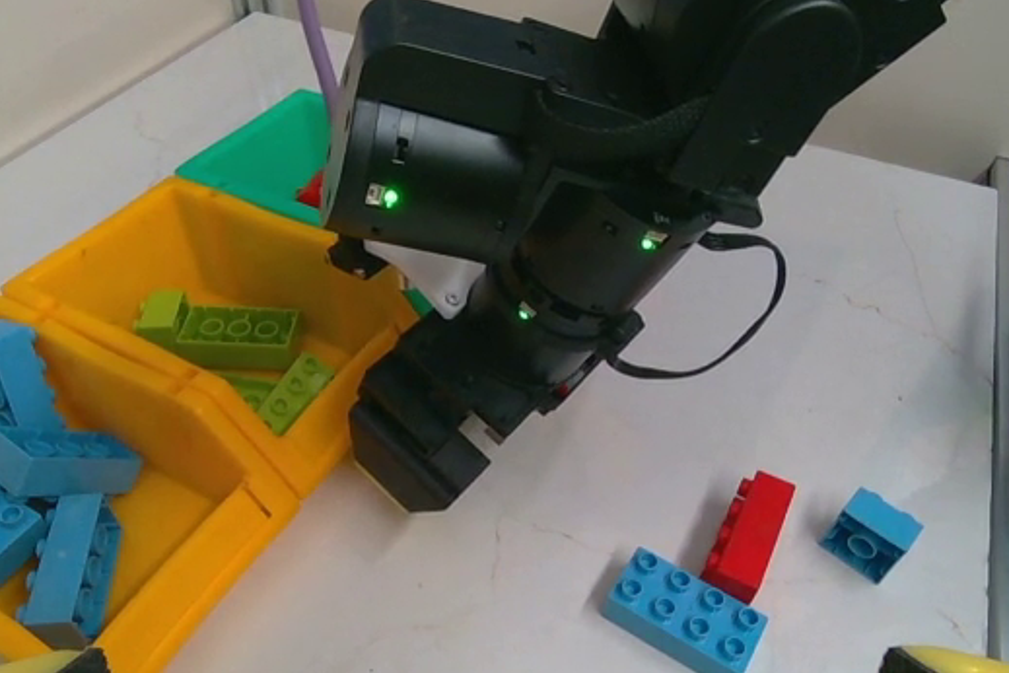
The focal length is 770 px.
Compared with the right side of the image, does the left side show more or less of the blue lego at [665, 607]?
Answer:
less
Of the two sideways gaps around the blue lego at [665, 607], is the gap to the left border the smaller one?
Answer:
no
